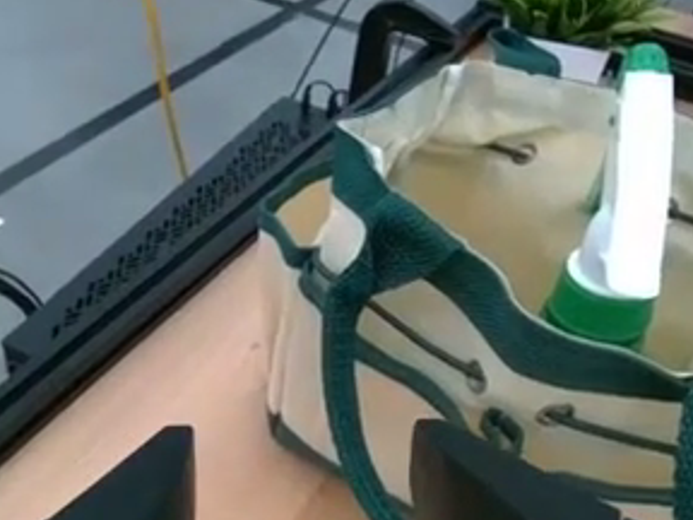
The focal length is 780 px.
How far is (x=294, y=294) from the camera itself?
0.27m

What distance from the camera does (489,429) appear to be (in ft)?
0.77

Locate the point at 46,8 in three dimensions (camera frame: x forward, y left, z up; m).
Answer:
(2.588, 1.025, 0.861)

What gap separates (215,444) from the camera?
1.085 ft

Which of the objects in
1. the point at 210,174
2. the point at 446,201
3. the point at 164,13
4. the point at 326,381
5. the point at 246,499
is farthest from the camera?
the point at 164,13

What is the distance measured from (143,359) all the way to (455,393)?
0.18 metres

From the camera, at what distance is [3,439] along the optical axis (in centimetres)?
30.4

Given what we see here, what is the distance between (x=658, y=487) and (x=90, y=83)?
2266mm

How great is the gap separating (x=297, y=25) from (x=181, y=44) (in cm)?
42.7

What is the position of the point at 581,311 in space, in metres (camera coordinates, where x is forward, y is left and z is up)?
(0.254, -0.071, -0.017)

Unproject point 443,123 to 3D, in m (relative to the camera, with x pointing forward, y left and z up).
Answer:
(0.324, -0.037, 0.054)

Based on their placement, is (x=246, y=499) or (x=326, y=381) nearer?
(x=326, y=381)

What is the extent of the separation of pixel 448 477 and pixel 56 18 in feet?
9.11

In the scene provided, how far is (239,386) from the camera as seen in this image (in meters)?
0.36

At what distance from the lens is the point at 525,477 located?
0.287ft

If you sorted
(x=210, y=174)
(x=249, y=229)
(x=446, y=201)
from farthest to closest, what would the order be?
(x=210, y=174), (x=249, y=229), (x=446, y=201)

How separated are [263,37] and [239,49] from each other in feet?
0.40

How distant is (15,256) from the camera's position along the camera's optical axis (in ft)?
5.33

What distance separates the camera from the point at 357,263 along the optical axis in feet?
0.76

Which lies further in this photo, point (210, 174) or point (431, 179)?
point (210, 174)

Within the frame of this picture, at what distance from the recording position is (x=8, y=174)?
6.054 ft

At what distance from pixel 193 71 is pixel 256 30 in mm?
371
